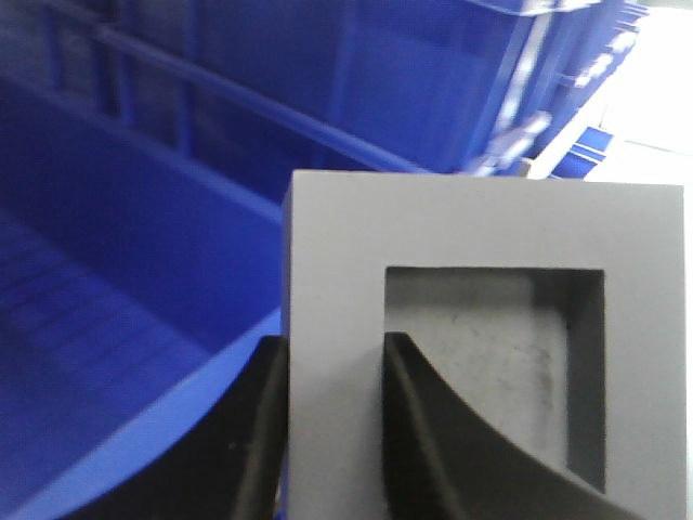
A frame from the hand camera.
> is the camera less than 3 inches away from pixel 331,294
Nope.
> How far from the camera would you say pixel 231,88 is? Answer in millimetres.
Approx. 515 millimetres.
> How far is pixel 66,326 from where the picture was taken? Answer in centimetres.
Approx. 47.9 centimetres.
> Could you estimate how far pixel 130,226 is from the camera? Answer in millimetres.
Approx. 498 millimetres.
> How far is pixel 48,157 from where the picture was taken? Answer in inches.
Approx. 20.8 inches.
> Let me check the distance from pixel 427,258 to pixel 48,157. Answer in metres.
Approx. 0.518 metres.
